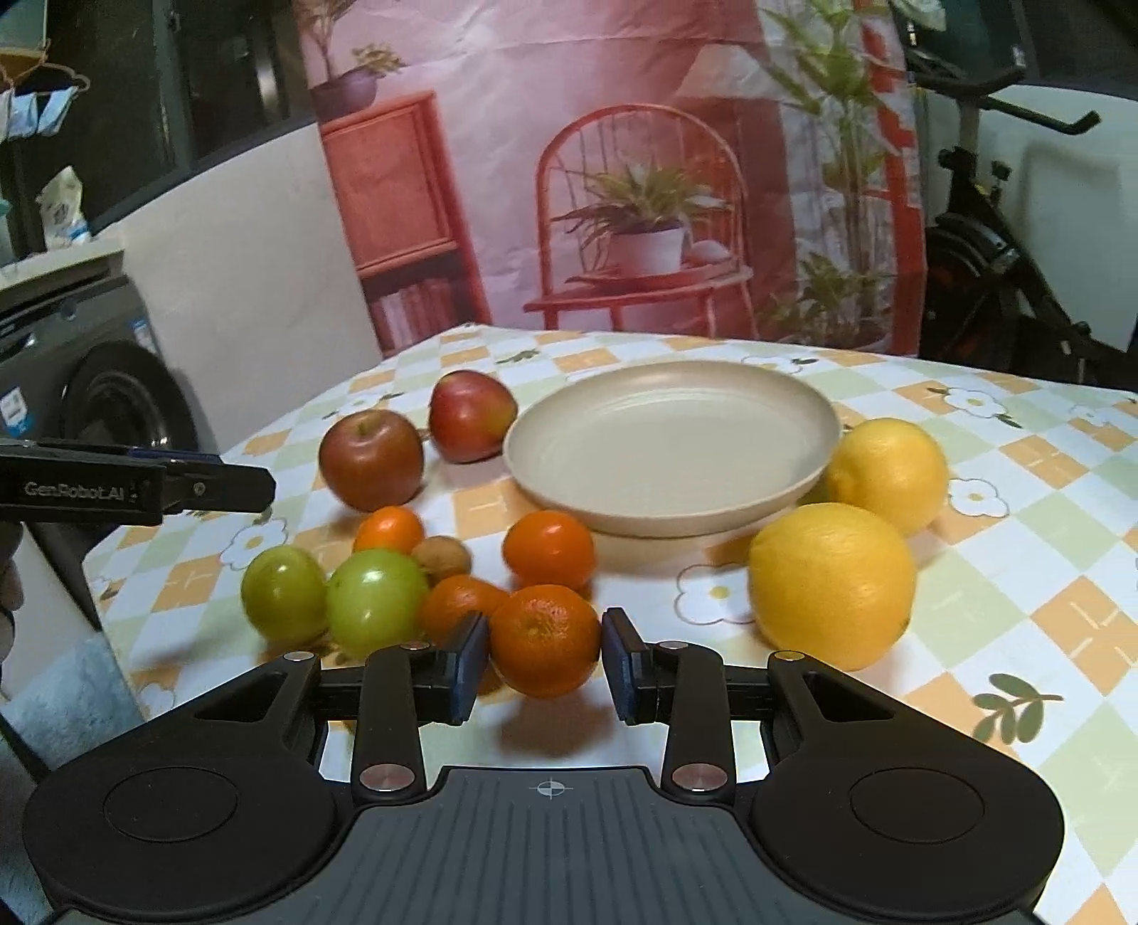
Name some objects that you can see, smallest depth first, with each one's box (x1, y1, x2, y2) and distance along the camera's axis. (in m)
1. yellow fruit: [749, 502, 916, 671]; 0.146 m
2. yellow fruit: [824, 418, 949, 536]; 0.189 m
3. green fruit: [327, 549, 429, 660]; 0.198 m
4. green fruit: [240, 545, 327, 645]; 0.211 m
5. red apple: [318, 408, 425, 512]; 0.300 m
6. beige plate: [504, 361, 841, 537]; 0.321 m
7. red apple: [428, 370, 518, 463]; 0.324 m

